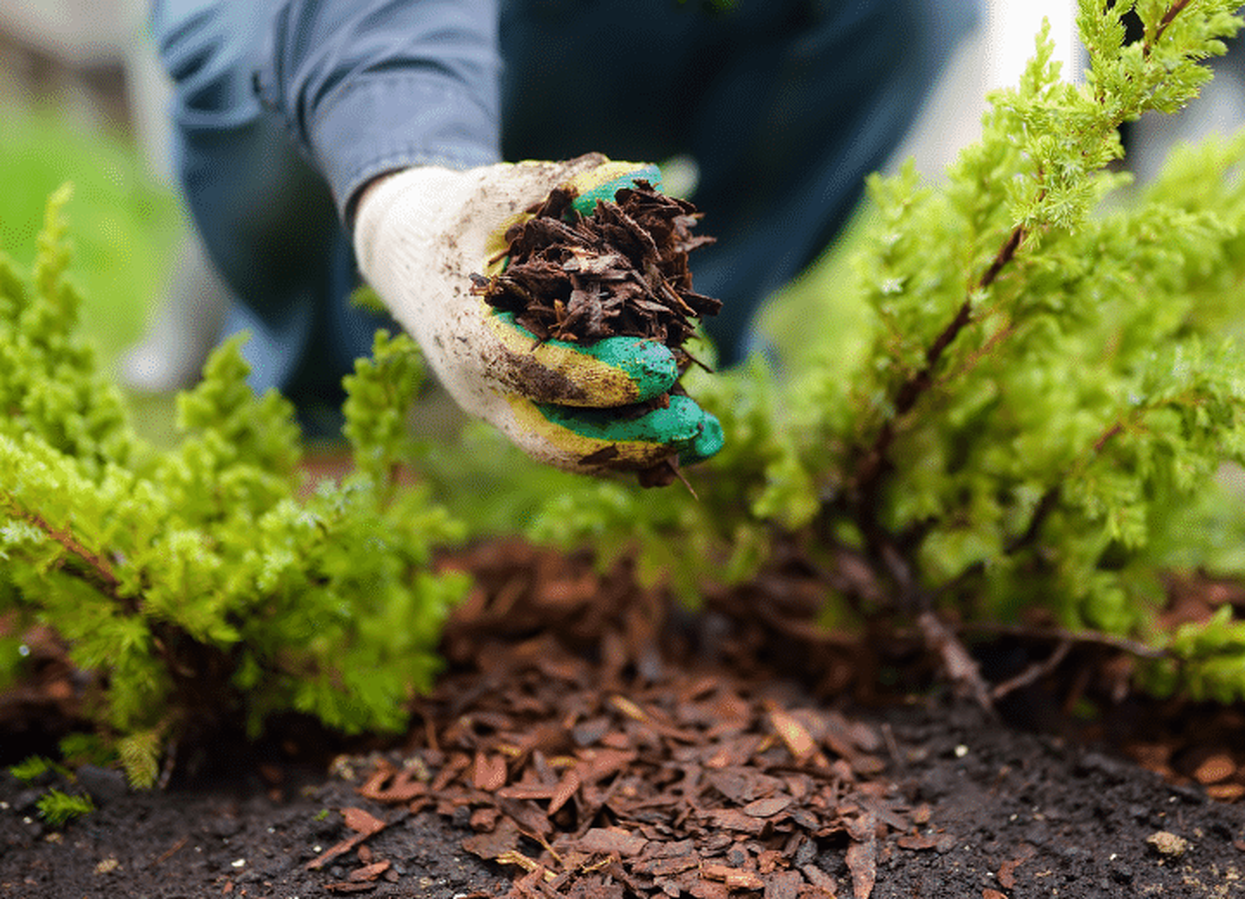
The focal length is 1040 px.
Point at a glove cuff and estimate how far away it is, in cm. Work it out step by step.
Pixel: (403, 218)
Opposite edges: (360, 270), (448, 170)
Apparent size = sqrt((448 - 360)**2 + (270 - 170)**2) = 133 px
Real size ~ 5.5 cm
Distance = focal length * real size / apparent size = 1040 * 5.5 / 133 = 43.0 cm
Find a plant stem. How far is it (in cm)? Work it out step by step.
Pixel: (78, 552)
Opposite edges: (11, 507), (128, 604)
Apparent size = sqrt((128 - 11)**2 + (604 - 507)**2) = 152 px
Real size ~ 5.8 cm
Distance = focal length * real size / apparent size = 1040 * 5.8 / 152 = 39.7 cm
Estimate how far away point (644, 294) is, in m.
0.359
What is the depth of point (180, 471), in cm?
44.6
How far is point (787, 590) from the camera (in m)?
0.600
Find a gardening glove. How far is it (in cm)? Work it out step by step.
Pixel: (500, 351)
Opposite edges: (389, 175), (656, 462)
Apparent size = sqrt((656 - 389)**2 + (462 - 175)**2) = 392 px
Real size ~ 14.5 cm
Distance = focal length * real size / apparent size = 1040 * 14.5 / 392 = 38.5 cm
